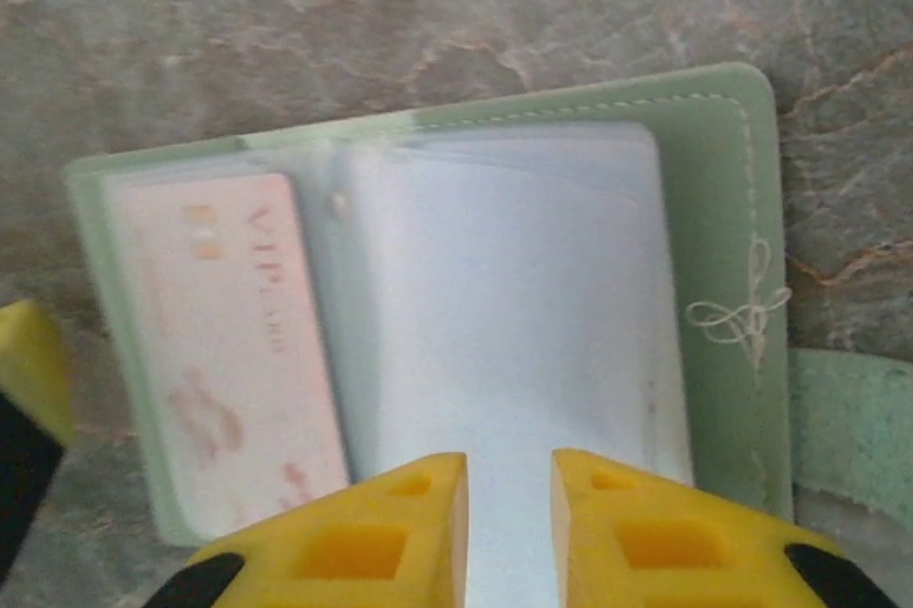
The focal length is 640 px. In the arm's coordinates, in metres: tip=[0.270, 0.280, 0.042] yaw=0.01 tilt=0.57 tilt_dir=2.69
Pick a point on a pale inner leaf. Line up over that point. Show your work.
Pale inner leaf: pixel (498, 277)
Where the gripper would land: (540, 443)
Gap right in the image ≈ -0.007 m
Gap up in the image ≈ 0.027 m
Image right, in the arm's axes = (cos(yaw), sin(yaw)) = (cos(0.01), sin(0.01)) = (1.000, 0.010)
Image up, in the arm's axes = (-sin(yaw), cos(yaw)) = (-0.010, 1.000)
Move = gap right · image right + gap up · image up = -0.007 · (1.000, 0.010) + 0.027 · (-0.010, 1.000) = (-0.007, 0.027) m
New position = tip + move = (0.270, 0.280) + (-0.007, 0.027) = (0.263, 0.307) m
Distance to move = √((-0.007)² + 0.027²) = 0.028 m
Already lined up (within 0.02 m)? 0.028 ≥ 0.02, so no
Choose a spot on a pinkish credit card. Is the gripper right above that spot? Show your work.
Pinkish credit card: pixel (222, 342)
Where the gripper would land: (540, 443)
Gap right in the image ≈ -0.074 m
Gap up in the image ≈ 0.004 m
Image right, in the arm's axes = (cos(yaw), sin(yaw)) = (cos(0.01), sin(0.01)) = (1.000, 0.010)
Image up, in the arm's axes = (-sin(yaw), cos(yaw)) = (-0.010, 1.000)
Move = gap right · image right + gap up · image up = -0.074 · (1.000, 0.010) + 0.004 · (-0.010, 1.000) = (-0.074, 0.003) m
New position = tip + move = (0.270, 0.280) + (-0.074, 0.003) = (0.196, 0.283) m
Distance to move = √((-0.074)² + 0.003²) = 0.074 m
Lined up (within 0.02 m)? 0.074 ≥ 0.02, so no
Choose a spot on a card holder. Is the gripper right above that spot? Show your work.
Card holder: pixel (718, 204)
Where the gripper would land: (540, 443)
Gap right in the image ≈ 0.024 m
Gap up in the image ≈ 0.040 m
Image right, in the arm's axes = (cos(yaw), sin(yaw)) = (cos(0.01), sin(0.01)) = (1.000, 0.010)
Image up, in the arm's axes = (-sin(yaw), cos(yaw)) = (-0.010, 1.000)
Move = gap right · image right + gap up · image up = 0.024 · (1.000, 0.010) + 0.040 · (-0.010, 1.000) = (0.024, 0.040) m
New position = tip + move = (0.270, 0.280) + (0.024, 0.040) = (0.294, 0.320) m
Distance to move = √(0.024² + 0.040²) = 0.047 m
Lined up (within 0.02 m)? 0.047 ≥ 0.02, so no
